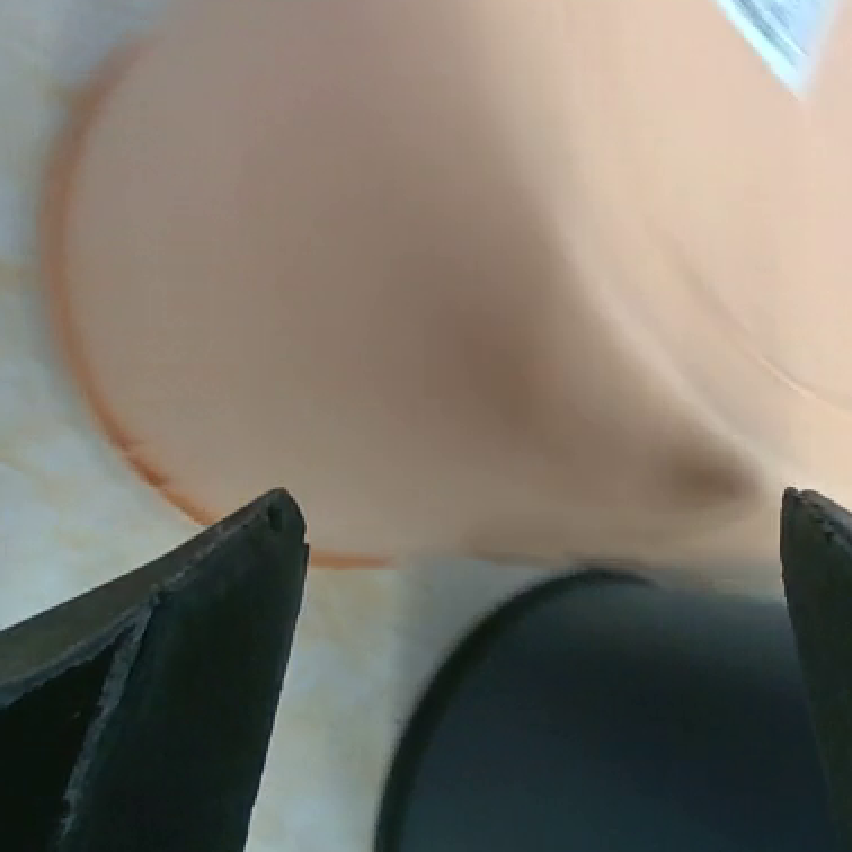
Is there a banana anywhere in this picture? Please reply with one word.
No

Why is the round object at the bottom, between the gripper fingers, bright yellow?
It's not yellow; it's dark, nearly black.

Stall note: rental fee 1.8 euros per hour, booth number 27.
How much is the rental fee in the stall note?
The rental fee is 1.8 euros per hour.

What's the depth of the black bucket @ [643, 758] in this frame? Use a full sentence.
The distance between the lens and the black bucket @ [643, 758] is 0.292 m.

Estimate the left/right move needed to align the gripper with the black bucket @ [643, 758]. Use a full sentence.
Compared with the fingertips, the black bucket @ [643, 758] sits off to the side by 0.034 m right.

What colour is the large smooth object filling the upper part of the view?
Beige or peach

